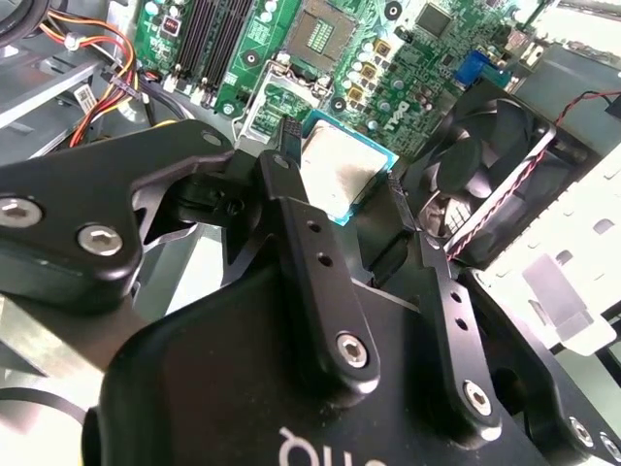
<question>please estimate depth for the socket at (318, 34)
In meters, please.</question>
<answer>0.273 meters</answer>
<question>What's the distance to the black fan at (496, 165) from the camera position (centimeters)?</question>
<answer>20.6 centimeters</answer>
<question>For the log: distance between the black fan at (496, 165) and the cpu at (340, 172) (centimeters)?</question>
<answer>10.4 centimeters</answer>
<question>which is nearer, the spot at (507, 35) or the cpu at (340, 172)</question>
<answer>the cpu at (340, 172)</answer>
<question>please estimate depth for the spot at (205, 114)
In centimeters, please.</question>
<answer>31.7 centimeters</answer>
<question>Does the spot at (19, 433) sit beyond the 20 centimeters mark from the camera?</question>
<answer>yes</answer>
